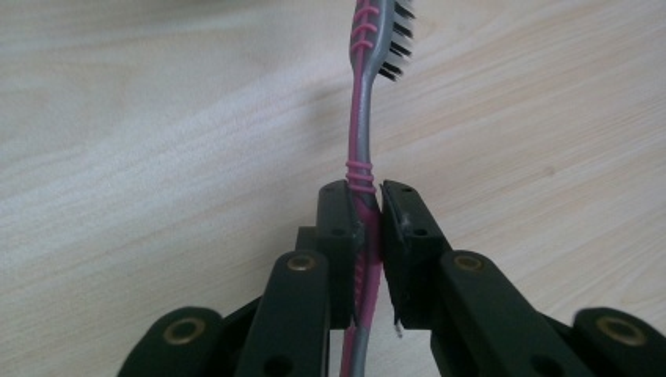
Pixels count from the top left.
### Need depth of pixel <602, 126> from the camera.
It's about 18.4 centimetres away.

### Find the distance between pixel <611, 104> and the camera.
Approximately 18.5 centimetres.

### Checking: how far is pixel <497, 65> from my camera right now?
Pixel <497, 65> sits about 16.8 centimetres away.

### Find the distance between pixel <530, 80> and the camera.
I'd say 17.3 centimetres.

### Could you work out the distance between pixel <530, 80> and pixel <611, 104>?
About 5.4 centimetres, straight-line.

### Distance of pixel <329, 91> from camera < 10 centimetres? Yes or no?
no

